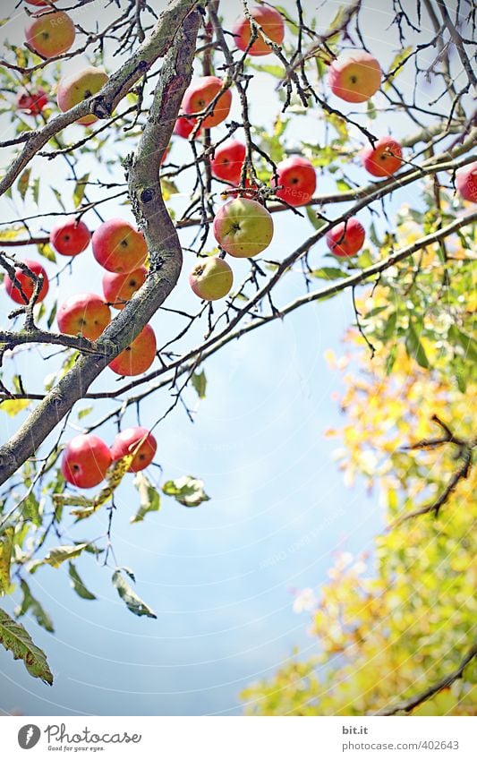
Prompt: Let's figure out how wide the red apple at 243,227 is. I need it in m.
Response: 0.07 m

Prompt: Which has the larger distance to the camera, the red apple at 243,227 or the green leaf at 145,498?
Response: the green leaf

